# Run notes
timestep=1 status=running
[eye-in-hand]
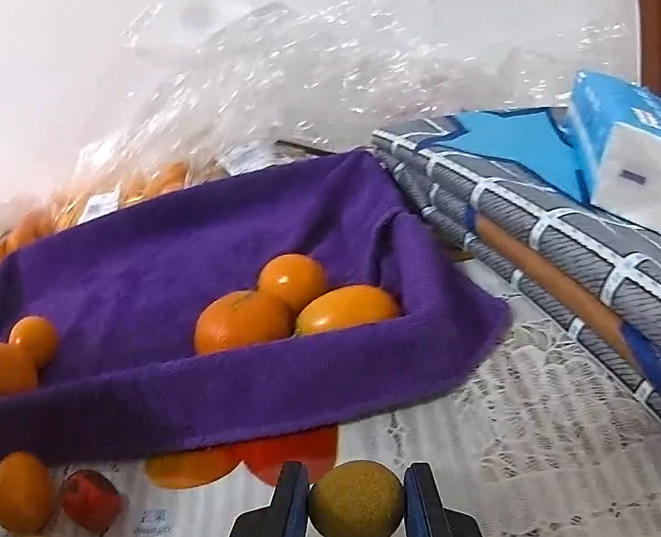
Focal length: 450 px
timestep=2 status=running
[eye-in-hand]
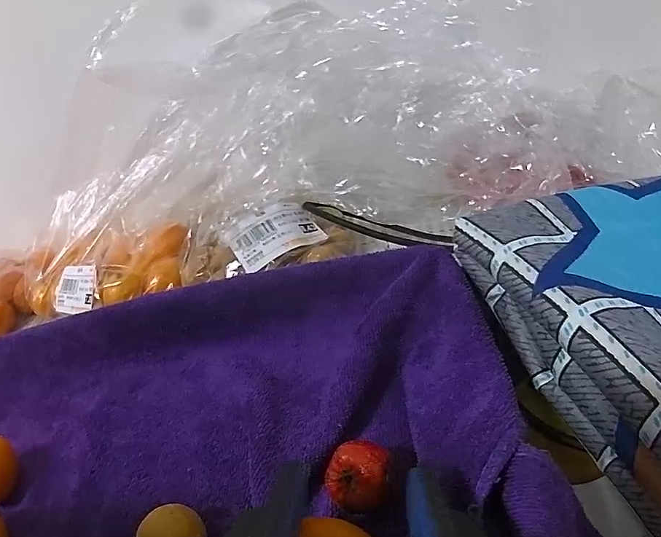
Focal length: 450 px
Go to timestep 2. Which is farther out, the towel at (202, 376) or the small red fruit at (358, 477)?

The towel is deeper.

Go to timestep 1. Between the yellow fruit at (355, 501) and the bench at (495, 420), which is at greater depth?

That's the bench.

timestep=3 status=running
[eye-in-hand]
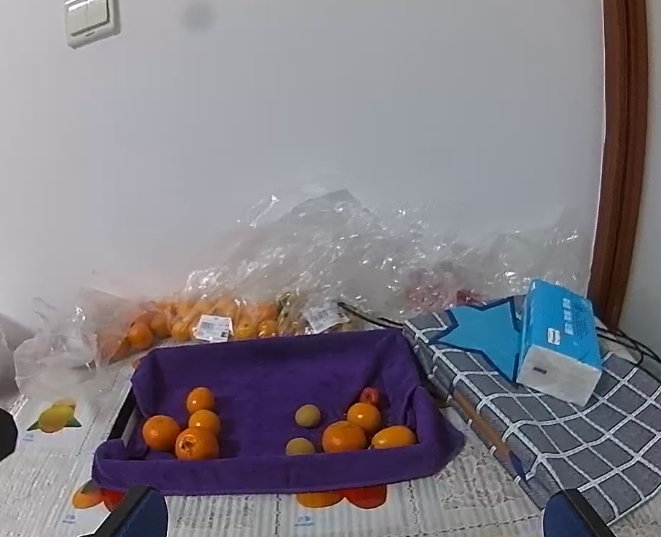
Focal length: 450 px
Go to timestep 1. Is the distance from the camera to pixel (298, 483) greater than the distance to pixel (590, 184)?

no

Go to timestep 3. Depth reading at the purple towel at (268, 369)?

I'd estimate 0.544 meters.

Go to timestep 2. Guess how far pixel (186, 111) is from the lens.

The depth is 0.326 meters.

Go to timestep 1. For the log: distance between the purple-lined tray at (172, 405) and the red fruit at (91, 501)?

roughly 0.050 meters

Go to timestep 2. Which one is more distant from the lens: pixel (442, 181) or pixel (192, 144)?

Pixel (192, 144) sits farther back.

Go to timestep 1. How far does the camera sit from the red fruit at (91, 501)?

It's 0.133 meters away.

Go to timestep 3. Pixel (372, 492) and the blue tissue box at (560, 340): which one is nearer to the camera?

Pixel (372, 492) is nearer the lens.

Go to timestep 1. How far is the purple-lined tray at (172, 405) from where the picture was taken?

The camera is 0.157 meters from the purple-lined tray at (172, 405).

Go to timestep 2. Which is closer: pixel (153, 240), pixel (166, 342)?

Should be pixel (166, 342).

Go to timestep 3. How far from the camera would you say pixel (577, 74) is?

Depth: 0.592 meters.

